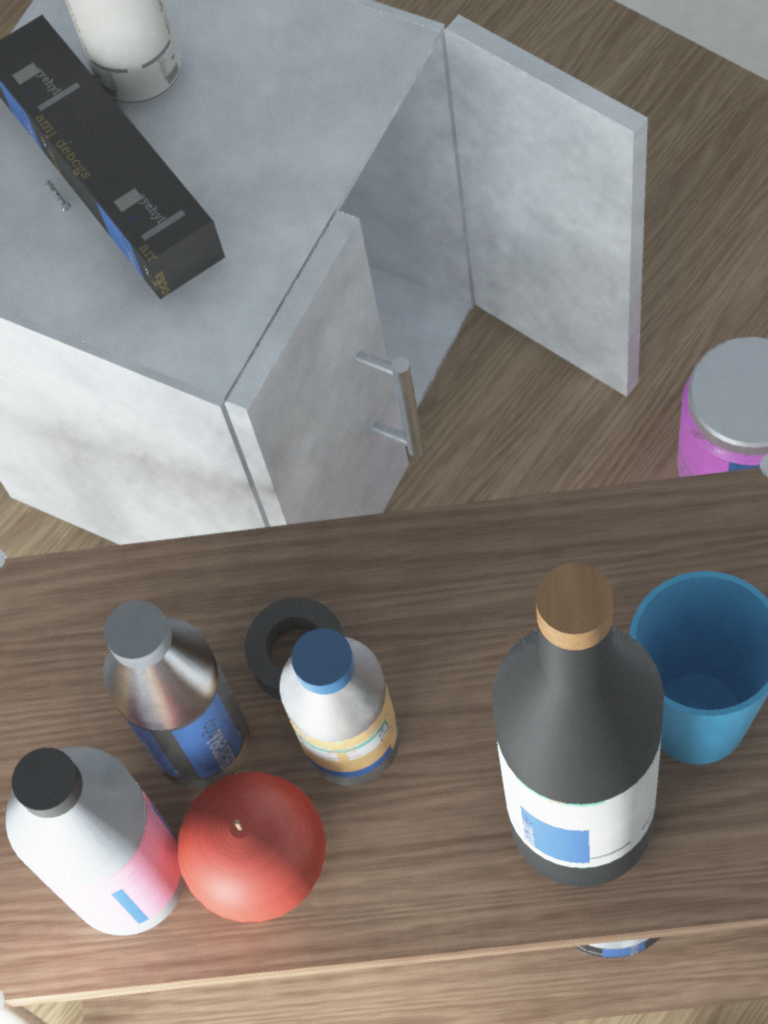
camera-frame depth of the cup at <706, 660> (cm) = 102.5
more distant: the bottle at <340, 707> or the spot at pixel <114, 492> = spot at pixel <114, 492>
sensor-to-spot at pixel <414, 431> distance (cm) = 122.4
